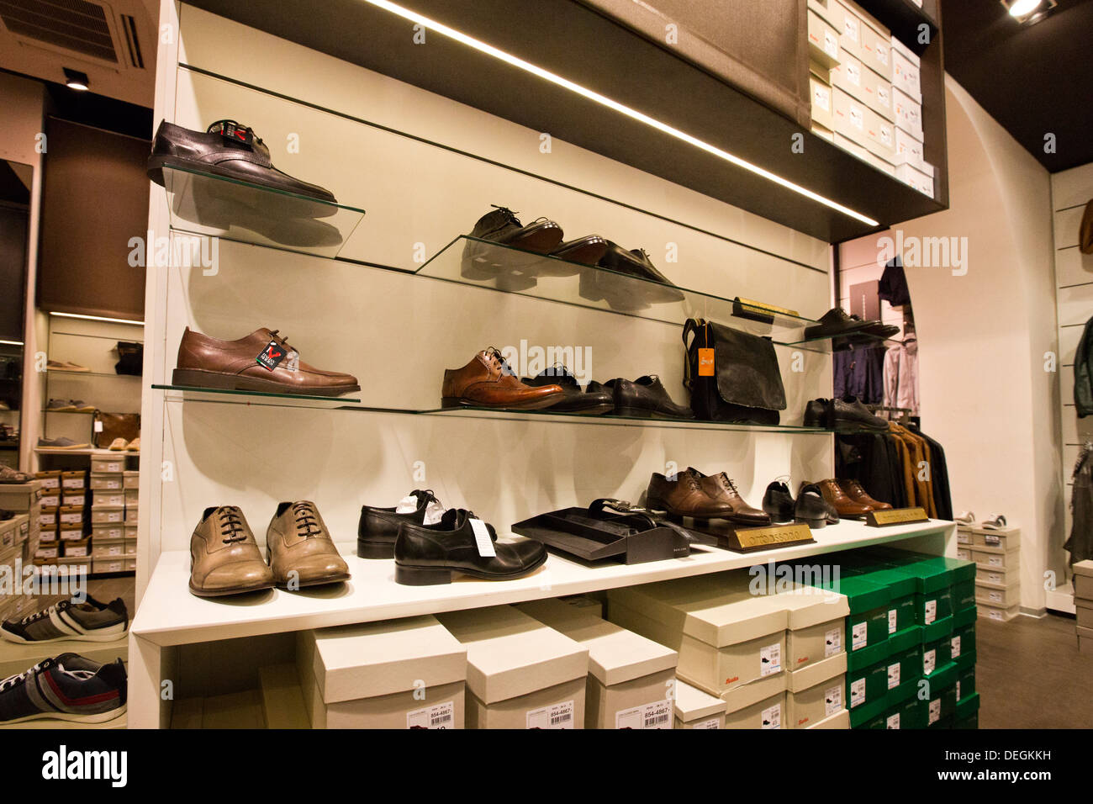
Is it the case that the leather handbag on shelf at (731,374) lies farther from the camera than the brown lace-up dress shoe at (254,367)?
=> yes
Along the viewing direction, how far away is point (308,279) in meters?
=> about 1.141m
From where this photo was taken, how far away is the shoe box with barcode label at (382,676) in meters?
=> about 0.745m
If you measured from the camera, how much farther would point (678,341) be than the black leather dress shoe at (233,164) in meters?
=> about 0.730m
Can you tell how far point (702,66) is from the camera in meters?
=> about 1.189m
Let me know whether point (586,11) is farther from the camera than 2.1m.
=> no
